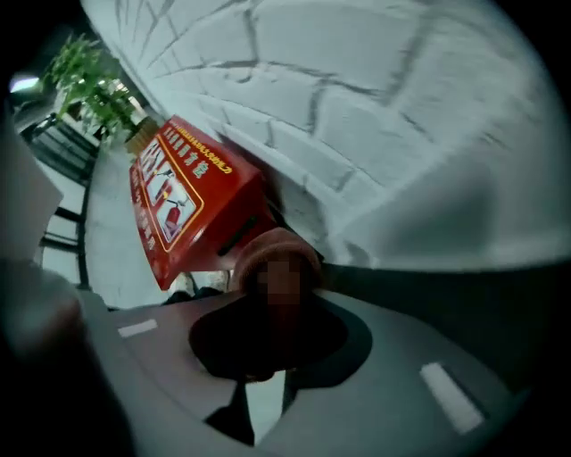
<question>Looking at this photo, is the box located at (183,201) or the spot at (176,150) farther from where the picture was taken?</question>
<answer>The spot at (176,150) is further.</answer>
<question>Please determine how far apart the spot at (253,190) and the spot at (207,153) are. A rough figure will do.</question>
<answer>Somewhere around 90 mm.</answer>
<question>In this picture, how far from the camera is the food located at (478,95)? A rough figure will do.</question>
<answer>I can't tell, because I don't see any food.</answer>
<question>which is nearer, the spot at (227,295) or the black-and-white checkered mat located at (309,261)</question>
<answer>This image doesn't seem to have a black-and-white checkered mat in it.</answer>
